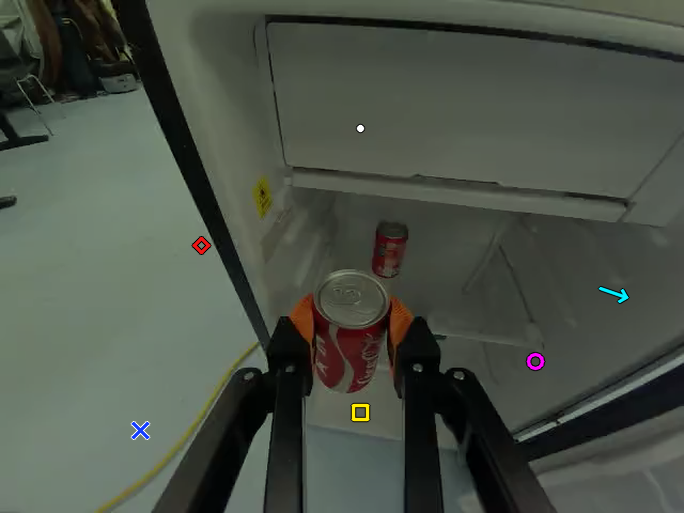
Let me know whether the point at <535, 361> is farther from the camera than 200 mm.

Yes

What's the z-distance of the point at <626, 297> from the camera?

Maybe 280 mm.

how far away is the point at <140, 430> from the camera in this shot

It's roughly 623 mm from the lens.

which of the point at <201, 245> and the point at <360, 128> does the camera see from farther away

It's the point at <201, 245>.

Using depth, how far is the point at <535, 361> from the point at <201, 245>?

About 1233 mm apart.

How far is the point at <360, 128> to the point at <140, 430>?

roughly 851 mm

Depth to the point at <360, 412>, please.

The point at <360, 412> sits about 681 mm away.

